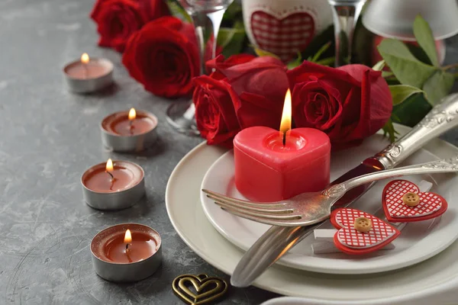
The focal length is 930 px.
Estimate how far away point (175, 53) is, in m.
0.68
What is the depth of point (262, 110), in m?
0.57
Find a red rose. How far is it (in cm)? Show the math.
Pixel: (340, 101)
Opposite edges: (291, 86), (390, 113)
Apparent span = √((390 − 291)² + (113 − 86)²) = 103 px
Physical span ≈ 6.2 cm
Depth = focal length × physical span / apparent span = 930 × 6.2 / 103 = 56.0 cm
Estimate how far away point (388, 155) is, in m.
0.56
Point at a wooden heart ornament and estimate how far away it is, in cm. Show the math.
Pixel: (357, 237)
Opposite edges: (331, 223), (394, 239)
Apparent span = √((394 − 331)² + (239 − 223)²) = 65 px
Physical span ≈ 3.3 cm
Depth = focal length × physical span / apparent span = 930 × 3.3 / 65 = 47.2 cm
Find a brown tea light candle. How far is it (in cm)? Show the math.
Pixel: (126, 252)
Opposite edges: (92, 257), (160, 248)
Apparent span = √((160 − 92)² + (257 − 248)²) = 69 px
Physical span ≈ 3.7 cm
Depth = focal length × physical span / apparent span = 930 × 3.7 / 69 = 49.9 cm
